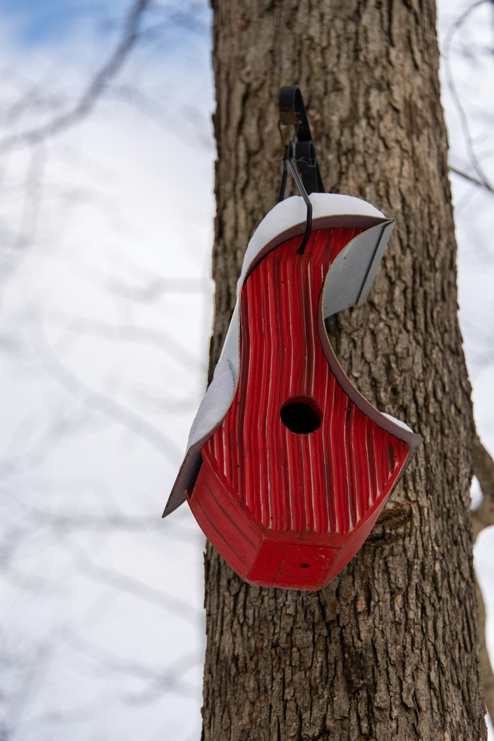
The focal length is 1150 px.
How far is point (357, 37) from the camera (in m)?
1.35
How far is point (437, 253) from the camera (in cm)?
125.7
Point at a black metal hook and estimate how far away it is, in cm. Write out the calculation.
Location: (299, 152)
Endpoints: (291, 85), (302, 254)
Apparent size = √((302 − 291)² + (254 − 85)²) = 169 px
Real size ≈ 16.2 cm
Depth = focal length × real size / apparent size = 1150 × 16.2 / 169 = 110.2 cm
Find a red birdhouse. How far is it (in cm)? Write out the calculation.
Location: (293, 393)
Endpoints: (278, 586), (297, 90)
Apparent size = √((297 − 278)² + (586 − 90)²) = 496 px
Real size ≈ 39.0 cm
Depth = focal length × real size / apparent size = 1150 × 39.0 / 496 = 90.4 cm
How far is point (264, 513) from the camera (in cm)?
85.1
